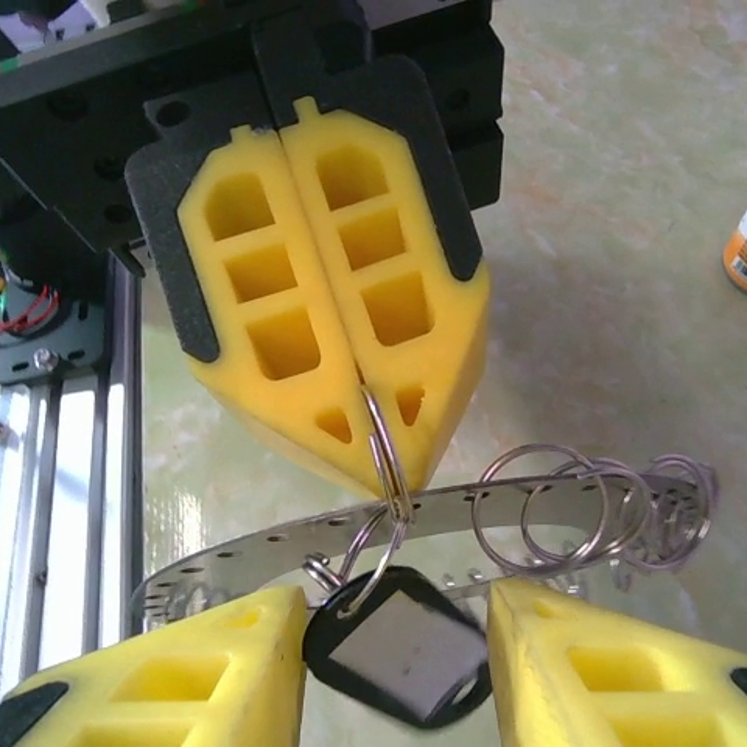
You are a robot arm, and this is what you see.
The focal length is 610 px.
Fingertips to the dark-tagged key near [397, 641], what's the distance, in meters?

0.004

